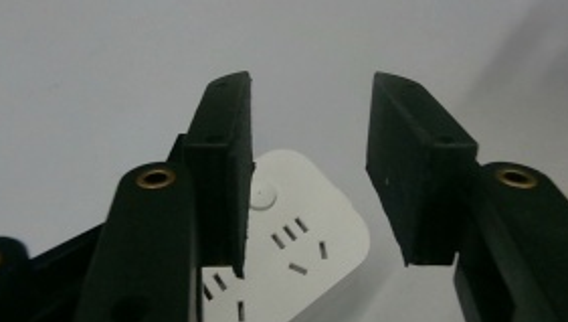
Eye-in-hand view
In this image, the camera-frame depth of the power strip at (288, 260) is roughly 19.2 cm.
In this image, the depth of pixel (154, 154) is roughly 25.1 cm.
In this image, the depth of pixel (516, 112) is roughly 28.3 cm.
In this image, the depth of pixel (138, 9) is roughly 31.8 cm.
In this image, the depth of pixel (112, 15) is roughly 31.3 cm.
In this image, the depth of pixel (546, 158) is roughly 26.5 cm.
